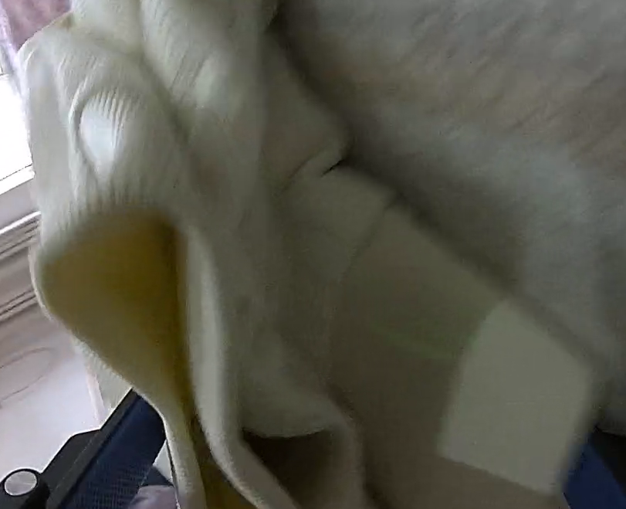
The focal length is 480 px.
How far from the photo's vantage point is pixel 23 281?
2.816 metres

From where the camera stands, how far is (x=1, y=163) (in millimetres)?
2671

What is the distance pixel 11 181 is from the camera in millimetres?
2707

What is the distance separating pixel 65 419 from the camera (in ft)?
7.682

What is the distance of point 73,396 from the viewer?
2.489 meters

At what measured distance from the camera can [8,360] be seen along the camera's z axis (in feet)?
9.317

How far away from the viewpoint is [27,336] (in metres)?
2.942

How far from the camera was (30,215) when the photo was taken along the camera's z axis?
2.739 metres

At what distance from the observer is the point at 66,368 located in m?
2.713
